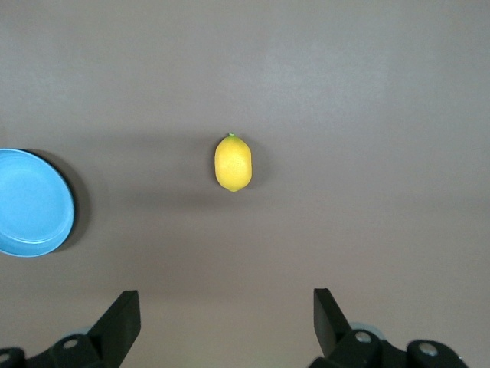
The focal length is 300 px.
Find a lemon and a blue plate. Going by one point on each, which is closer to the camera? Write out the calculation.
Lemon: at (232, 155), depth: about 45.7 cm
Blue plate: at (36, 199), depth: about 52.6 cm
Depths: 45.7 < 52.6
Closer to the camera: lemon
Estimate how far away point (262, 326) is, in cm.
59.3
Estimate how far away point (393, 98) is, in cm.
48.1
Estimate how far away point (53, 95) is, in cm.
49.3
